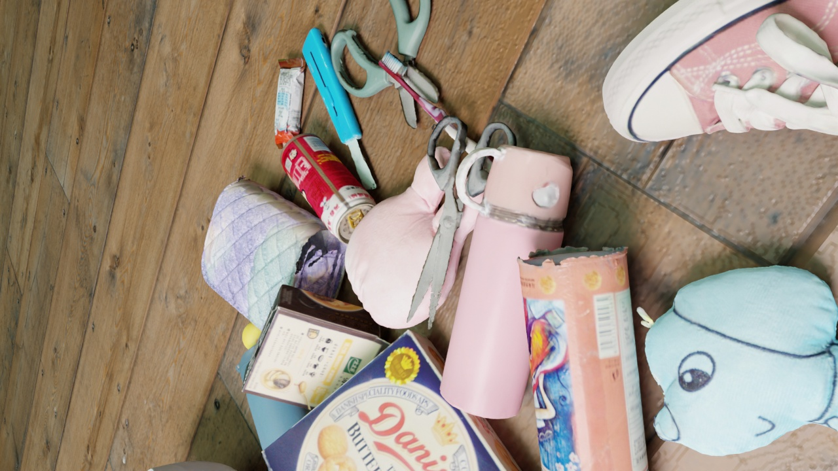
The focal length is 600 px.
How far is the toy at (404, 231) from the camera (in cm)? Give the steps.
Opposite edges: (469, 207), (365, 310)
True size ≈ 12.9 cm
Size in pixels = √((469 − 365)² + (310 − 207)²) = 146 px
Distance = focal length × true size / size in pixels = 600 × 12.9 / 146 = 53.0 cm
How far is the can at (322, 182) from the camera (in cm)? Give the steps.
Opposite edges: (288, 140), (359, 222)
True size ≈ 11.2 cm
Size in pixels = √((359 − 288)² + (222 − 140)²) = 108 px
Distance = focal length × true size / size in pixels = 600 × 11.2 / 108 = 62.2 cm
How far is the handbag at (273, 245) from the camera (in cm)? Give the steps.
Opposite edges: (217, 198), (336, 297)
True size ≈ 17.6 cm
Size in pixels = √((336 − 217)² + (297 − 198)²) = 155 px
Distance = focal length × true size / size in pixels = 600 × 17.6 / 155 = 68.1 cm
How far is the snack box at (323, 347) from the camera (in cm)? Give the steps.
Opposite edges: (269, 314), (385, 348)
True size ≈ 12.0 cm
Size in pixels = √((385 − 269)² + (348 − 314)²) = 121 px
Distance = focal length × true size / size in pixels = 600 × 12.0 / 121 = 59.5 cm
